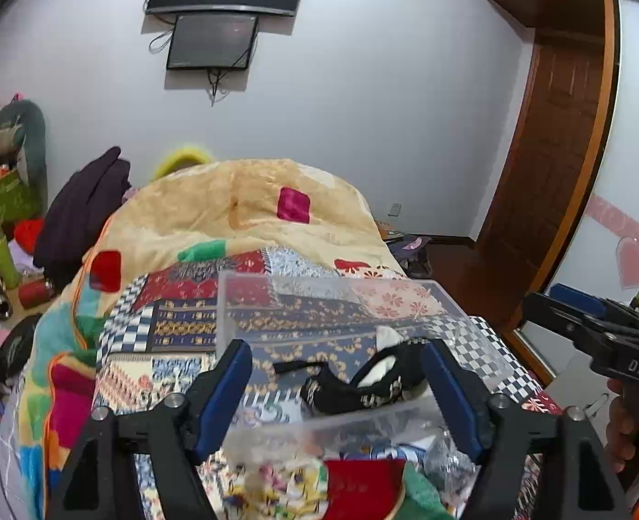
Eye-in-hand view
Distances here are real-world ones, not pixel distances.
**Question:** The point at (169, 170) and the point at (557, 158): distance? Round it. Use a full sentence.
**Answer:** Going straight from the point at (169, 170) to the point at (557, 158) covers 235 cm.

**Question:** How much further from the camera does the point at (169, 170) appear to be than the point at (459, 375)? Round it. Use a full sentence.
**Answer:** The depth gap between the point at (459, 375) and the farther point at (169, 170) is 116 cm.

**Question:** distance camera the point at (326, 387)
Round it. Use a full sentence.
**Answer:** From the look of it, the point at (326, 387) is 18 cm from the camera.

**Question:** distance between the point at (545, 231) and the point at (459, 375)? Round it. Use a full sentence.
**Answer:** Between the point at (545, 231) and the point at (459, 375), the distance is 201 cm.

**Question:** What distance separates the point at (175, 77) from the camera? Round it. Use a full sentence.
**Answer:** The point at (175, 77) sits 102 cm from the camera.

